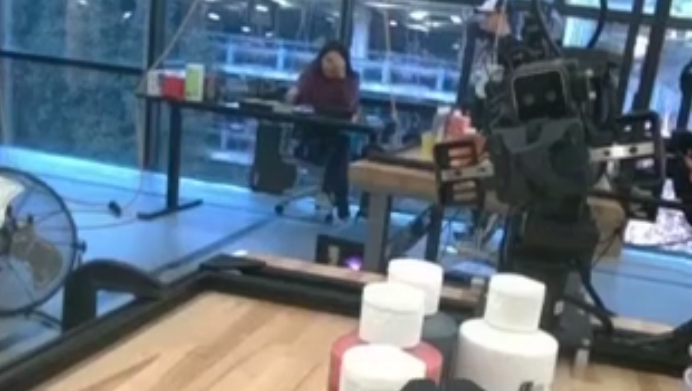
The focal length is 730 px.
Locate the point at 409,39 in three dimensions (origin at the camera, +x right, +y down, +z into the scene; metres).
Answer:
(0.400, -0.954, 4.585)

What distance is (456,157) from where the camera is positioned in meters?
0.617

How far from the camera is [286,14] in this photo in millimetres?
4767

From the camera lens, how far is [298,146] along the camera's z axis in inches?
182.08

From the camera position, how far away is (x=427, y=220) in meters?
3.046

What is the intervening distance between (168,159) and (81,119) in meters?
0.692

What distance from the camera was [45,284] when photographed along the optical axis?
114.02 inches

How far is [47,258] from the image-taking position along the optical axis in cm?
292.7

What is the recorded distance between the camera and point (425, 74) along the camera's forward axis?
14.935 ft

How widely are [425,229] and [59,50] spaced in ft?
10.710

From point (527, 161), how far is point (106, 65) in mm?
4932

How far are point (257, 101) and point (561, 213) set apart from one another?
4.067 m

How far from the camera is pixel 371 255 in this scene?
222.4 cm

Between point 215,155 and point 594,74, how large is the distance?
439.0 centimetres

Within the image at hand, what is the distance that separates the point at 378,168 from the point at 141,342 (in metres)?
1.501

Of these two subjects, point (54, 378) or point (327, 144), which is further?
point (327, 144)

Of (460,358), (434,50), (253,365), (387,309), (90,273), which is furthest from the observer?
(434,50)

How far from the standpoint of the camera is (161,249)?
150.51 inches

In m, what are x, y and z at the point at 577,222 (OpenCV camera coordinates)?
(0.224, 0.026, 0.691)

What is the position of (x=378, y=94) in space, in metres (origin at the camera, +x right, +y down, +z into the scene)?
(0.209, -0.617, 4.620)

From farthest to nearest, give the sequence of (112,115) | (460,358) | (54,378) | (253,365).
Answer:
(112,115), (253,365), (54,378), (460,358)

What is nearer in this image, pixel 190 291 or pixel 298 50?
pixel 190 291

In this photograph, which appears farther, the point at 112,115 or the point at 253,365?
the point at 112,115
